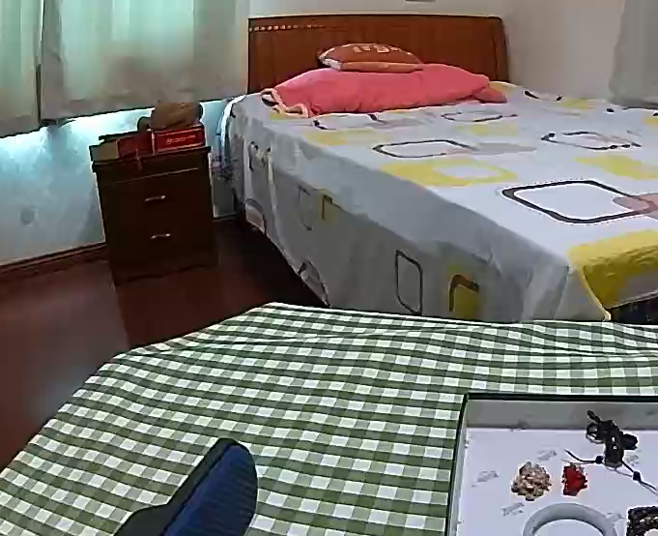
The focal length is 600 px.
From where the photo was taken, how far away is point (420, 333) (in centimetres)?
69.7

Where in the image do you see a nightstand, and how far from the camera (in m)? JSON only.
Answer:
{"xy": [156, 206], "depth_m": 2.229}

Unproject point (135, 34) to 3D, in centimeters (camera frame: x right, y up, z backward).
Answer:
(-86.0, 94.3, -227.8)

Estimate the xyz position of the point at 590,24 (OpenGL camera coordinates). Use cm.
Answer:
(111.9, 111.9, -234.0)

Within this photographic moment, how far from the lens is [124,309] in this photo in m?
2.07

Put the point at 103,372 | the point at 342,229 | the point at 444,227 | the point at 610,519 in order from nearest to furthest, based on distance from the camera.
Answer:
the point at 610,519
the point at 103,372
the point at 444,227
the point at 342,229

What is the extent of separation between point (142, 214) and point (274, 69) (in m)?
0.87

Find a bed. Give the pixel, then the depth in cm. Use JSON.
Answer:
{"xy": [552, 196], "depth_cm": 96.5}

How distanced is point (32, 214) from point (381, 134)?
1644 mm

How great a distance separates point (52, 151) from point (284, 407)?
2.20 metres

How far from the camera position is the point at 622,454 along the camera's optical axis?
443 millimetres

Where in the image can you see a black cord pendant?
[612, 435]

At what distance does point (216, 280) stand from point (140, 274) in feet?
1.08

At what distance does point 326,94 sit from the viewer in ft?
7.34

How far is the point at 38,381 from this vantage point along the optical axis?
64.86 inches

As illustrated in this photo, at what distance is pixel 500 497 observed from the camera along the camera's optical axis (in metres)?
0.43

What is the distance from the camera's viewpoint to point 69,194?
7.961ft

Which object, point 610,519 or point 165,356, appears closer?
point 610,519

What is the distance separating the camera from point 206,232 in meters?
2.35

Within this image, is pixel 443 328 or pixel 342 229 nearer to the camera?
pixel 443 328
